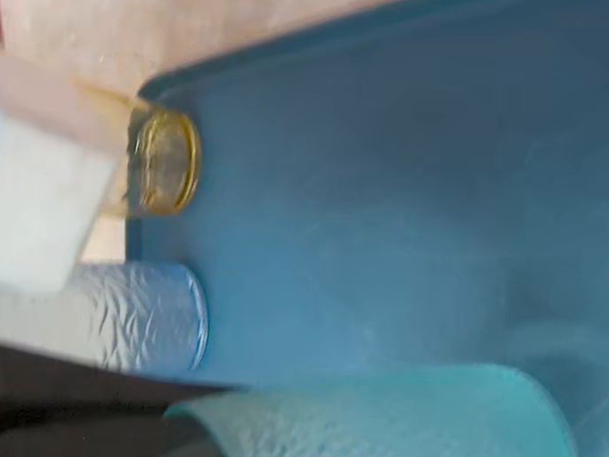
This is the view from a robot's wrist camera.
(1) I'd like to know which is nearer the camera: the point at <548, 232> or the point at <203, 322>.
Solution: Between the point at <548, 232> and the point at <203, 322>, the lens is nearest to the point at <548, 232>.
(2) which of the point at <389, 202> and the point at <218, 102> does the camera see from farther away
Solution: Comparing the point at <218, 102> and the point at <389, 202>, the more distant object is the point at <218, 102>.
(3) Give me the depth of the point at <288, 34>. A rough figure will do.
Solution: The distance from the camera to the point at <288, 34> comes out to 31 cm.
(4) Distance of the point at <141, 150> from the lens? A rough figure will do.
Solution: The point at <141, 150> lies at roughly 33 cm from the camera.
(5) Give me the direct distance from the point at <268, 332> to the point at <548, 232>. A rough figure will do.
Solution: The vector from the point at <268, 332> to the point at <548, 232> has a length of 16 cm.
(6) Judging from the image, how far is the point at <218, 102> from the point at <389, 202>? A rough figure will do.
Solution: The distance of the point at <218, 102> from the point at <389, 202> is about 13 cm.
